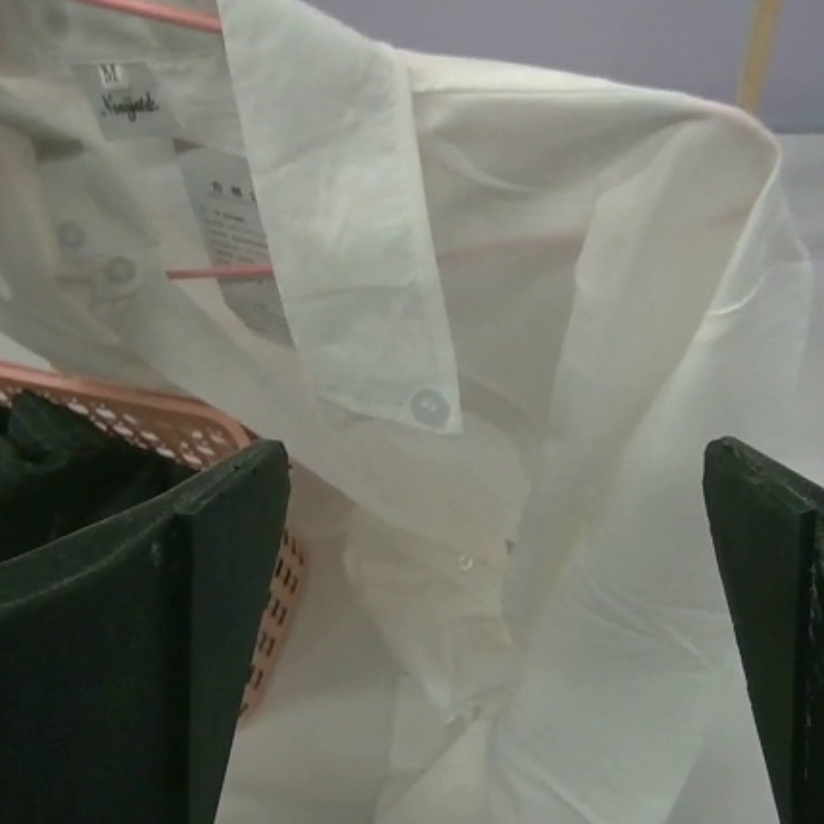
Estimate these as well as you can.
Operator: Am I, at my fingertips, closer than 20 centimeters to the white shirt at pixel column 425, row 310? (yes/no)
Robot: yes
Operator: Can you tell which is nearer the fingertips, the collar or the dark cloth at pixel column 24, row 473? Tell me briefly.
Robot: Nearer: the collar
